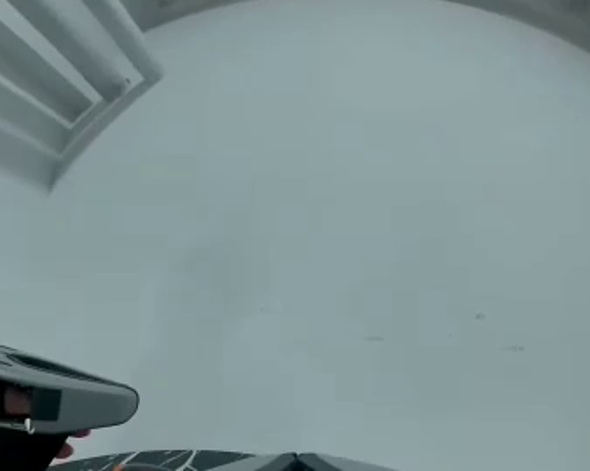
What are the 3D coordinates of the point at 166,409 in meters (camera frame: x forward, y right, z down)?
(0.543, -0.347, 0.428)

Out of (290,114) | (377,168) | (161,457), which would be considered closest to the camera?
(161,457)

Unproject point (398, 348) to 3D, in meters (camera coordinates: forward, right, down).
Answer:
(0.547, 0.247, 0.253)

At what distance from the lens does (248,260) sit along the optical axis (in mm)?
672

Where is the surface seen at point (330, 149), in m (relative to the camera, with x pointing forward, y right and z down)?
(0.767, 0.098, -0.247)

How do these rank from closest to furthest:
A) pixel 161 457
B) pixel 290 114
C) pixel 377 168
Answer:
pixel 161 457, pixel 377 168, pixel 290 114

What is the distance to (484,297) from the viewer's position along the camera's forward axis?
567 millimetres

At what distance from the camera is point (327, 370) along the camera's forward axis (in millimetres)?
545

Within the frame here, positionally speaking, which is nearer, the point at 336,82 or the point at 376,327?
the point at 376,327

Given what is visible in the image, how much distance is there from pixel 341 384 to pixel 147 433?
546 millimetres

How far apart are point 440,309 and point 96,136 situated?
1313 mm

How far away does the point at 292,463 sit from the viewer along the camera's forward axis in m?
0.07

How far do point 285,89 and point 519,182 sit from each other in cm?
77.2

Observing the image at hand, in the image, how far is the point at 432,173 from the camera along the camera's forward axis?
712mm

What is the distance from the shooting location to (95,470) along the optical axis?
332mm

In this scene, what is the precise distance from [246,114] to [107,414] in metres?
0.88

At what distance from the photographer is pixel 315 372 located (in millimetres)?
547

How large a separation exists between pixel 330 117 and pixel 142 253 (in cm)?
67.8

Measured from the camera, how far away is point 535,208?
0.64m

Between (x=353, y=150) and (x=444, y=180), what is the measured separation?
264 millimetres

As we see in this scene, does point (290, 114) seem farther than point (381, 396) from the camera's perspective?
Yes

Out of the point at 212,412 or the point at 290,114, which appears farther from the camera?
the point at 290,114

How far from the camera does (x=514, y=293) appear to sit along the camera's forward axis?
56.0cm
